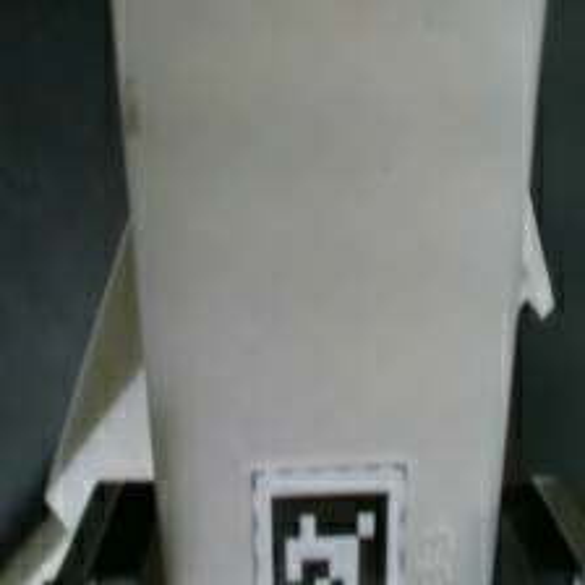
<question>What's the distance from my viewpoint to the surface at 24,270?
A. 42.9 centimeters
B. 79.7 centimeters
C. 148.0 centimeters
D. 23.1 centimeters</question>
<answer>D.</answer>
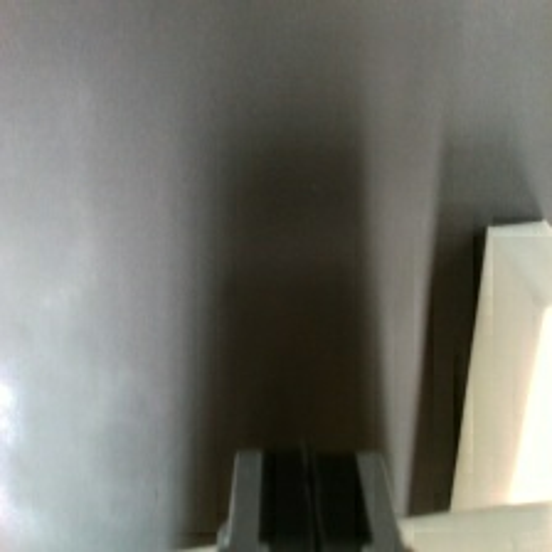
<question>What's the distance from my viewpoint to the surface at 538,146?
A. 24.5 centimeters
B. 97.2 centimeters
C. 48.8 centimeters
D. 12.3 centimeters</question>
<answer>D.</answer>
